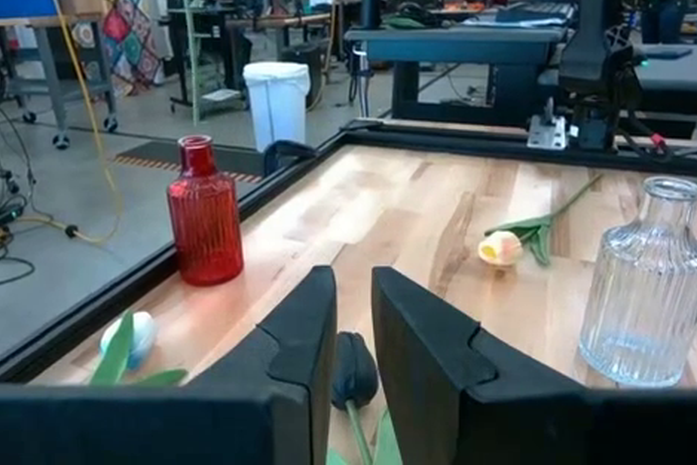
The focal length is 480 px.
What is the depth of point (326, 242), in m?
0.49
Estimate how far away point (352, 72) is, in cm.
124.7
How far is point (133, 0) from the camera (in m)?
4.75
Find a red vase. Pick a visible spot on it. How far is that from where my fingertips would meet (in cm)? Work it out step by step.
Where the fingertips would meet: at (355, 286), depth ≈ 11.0 cm
Red vase: at (204, 211), depth ≈ 40.4 cm
Ahead = object depth - fingertip depth = 40.4 - 11.0 = 29.4 cm
Right of the fingertips ≈ -9.9 cm
Down from the fingertips ≈ -1.1 cm
Total distance = sqrt(ahead^2 + right^2 + down^2) = sqrt(29.4^2 + (-9.9)^2 + (-1.1)^2) = 31.0 cm
